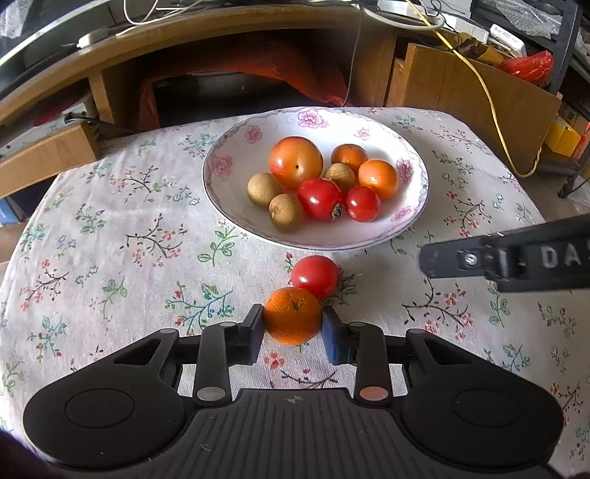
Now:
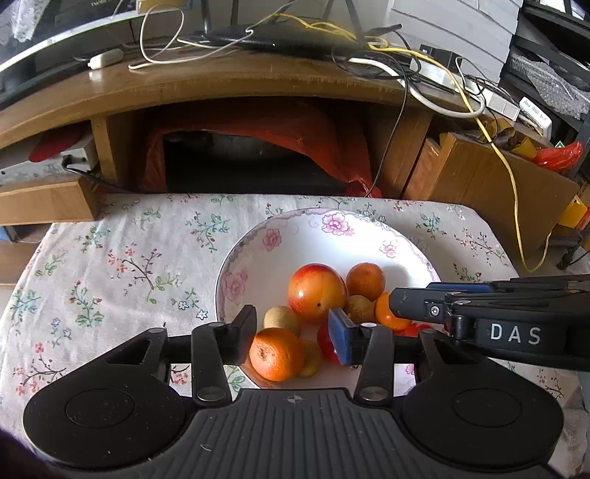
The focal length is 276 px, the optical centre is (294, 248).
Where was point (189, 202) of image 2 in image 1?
[181, 130]
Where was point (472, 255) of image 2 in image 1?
[451, 145]
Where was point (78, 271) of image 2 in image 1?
[83, 197]
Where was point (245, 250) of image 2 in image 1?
[228, 141]
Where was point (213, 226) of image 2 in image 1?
[203, 142]
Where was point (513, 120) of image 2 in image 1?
[483, 43]
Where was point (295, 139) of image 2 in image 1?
[270, 67]
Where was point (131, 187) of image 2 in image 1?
[128, 128]
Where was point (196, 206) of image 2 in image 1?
[187, 131]
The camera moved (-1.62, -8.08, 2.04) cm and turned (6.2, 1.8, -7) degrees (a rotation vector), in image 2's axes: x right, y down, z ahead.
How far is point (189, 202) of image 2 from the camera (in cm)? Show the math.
In image 1: (181, 130)
Lens distortion: too large to triangulate
Depth ≈ 29.4 cm
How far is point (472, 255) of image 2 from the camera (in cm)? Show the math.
In image 1: (451, 145)
Lens distortion: too large to triangulate
Depth ≈ 28.3 cm
